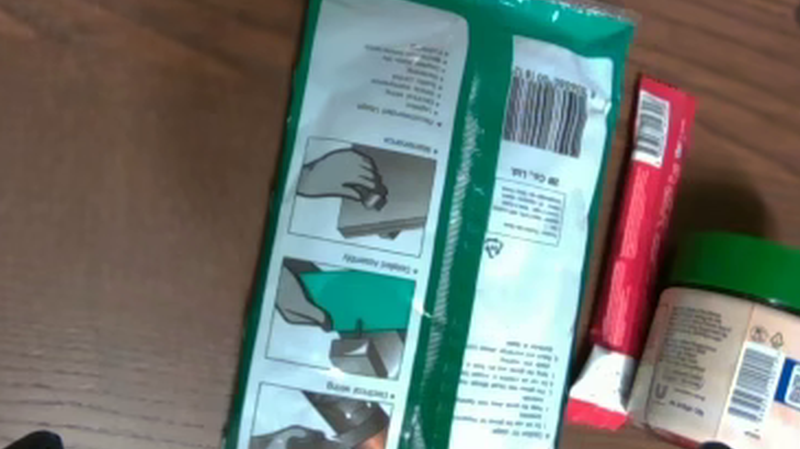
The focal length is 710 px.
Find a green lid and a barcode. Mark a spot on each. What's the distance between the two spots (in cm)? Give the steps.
Green lid: pixel (737, 263), depth ≈ 27.5 cm
Barcode: pixel (546, 99), depth ≈ 29.4 cm
Gap in the image plane ≈ 9.7 cm
Depth gap = 29.4 - 27.5 = 1.9 cm
Distance = √(gap in the image plane² + depth gap²) = √(9.7² + 1.9²) = 9.9 cm
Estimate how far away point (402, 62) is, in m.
0.28
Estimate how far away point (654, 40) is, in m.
0.33
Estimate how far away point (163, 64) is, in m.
0.27
